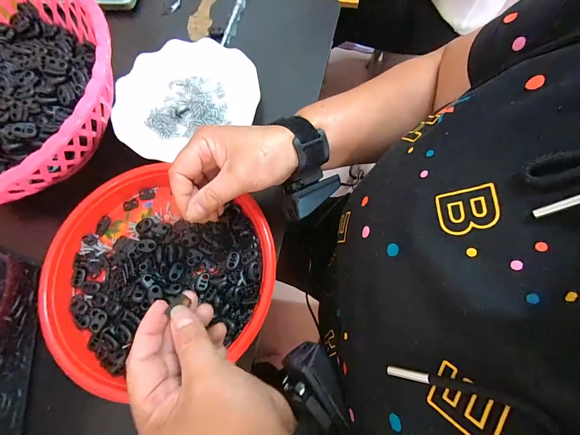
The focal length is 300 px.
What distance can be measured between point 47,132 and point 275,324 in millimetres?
845

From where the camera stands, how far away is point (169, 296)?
0.309m

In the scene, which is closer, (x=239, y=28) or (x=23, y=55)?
(x=23, y=55)

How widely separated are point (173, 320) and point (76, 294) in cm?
19.1

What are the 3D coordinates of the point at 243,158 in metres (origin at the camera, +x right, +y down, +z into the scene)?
(-0.039, -0.050, 0.248)

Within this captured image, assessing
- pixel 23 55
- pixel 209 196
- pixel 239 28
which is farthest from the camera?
pixel 239 28

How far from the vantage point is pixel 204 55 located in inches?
15.90

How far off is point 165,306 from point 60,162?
8.29 inches

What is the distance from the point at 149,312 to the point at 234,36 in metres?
0.405

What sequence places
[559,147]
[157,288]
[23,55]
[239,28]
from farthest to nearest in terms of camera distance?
[239,28]
[23,55]
[157,288]
[559,147]

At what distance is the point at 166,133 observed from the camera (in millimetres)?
382

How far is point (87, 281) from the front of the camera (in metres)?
0.328

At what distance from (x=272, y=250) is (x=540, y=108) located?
24.4 cm

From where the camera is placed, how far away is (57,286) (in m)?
0.318

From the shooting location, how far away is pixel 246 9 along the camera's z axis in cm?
45.2

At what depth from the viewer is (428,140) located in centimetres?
22.1

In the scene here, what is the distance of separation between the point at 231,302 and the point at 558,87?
303 mm

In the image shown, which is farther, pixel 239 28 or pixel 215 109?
pixel 239 28

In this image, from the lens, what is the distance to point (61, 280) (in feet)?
1.057

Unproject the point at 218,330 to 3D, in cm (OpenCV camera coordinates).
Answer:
(-5.6, 8.7, 22.9)

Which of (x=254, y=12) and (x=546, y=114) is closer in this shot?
(x=546, y=114)

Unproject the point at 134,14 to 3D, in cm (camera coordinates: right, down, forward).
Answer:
(-24.1, -31.4, 45.6)

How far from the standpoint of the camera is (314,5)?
48.8 cm
